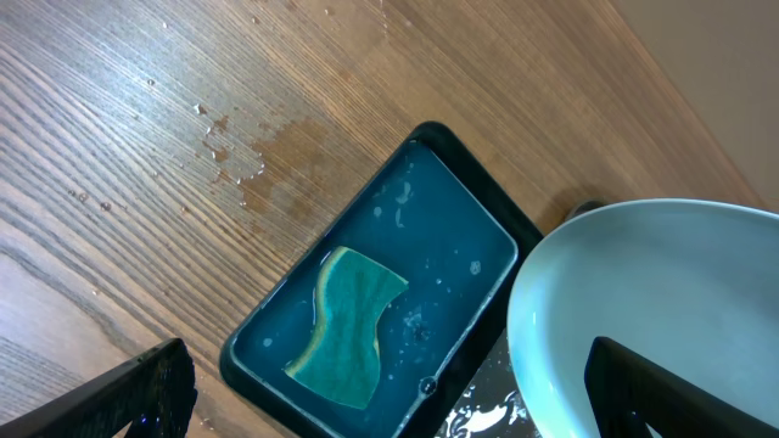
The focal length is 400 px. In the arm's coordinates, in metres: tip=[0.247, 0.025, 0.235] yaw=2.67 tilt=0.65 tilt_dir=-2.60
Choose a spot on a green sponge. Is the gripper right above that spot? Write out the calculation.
Green sponge: at (336, 369)
Where the gripper would land: (276, 282)
Gap right in the picture: about 0.052 m
Gap up in the picture: about -0.074 m
Picture right, in the arm's axes = (cos(yaw), sin(yaw)) = (cos(2.67), sin(2.67)) = (-0.891, 0.454)
Picture up, in the arm's axes = (-sin(yaw), cos(yaw)) = (-0.454, -0.891)
Move = gap right * picture right + gap up * picture up = 0.052 * (-0.891, 0.454) + (-0.074) * (-0.454, -0.891) = (-0.013, 0.090) m
Goal = tip + move = (0.247, 0.025) + (-0.013, 0.090) = (0.234, 0.115) m
Distance to move = sqrt((-0.013)^2 + 0.090^2) = 0.091 m
Lined up (within 0.02 m)? 0.091 >= 0.02, so no
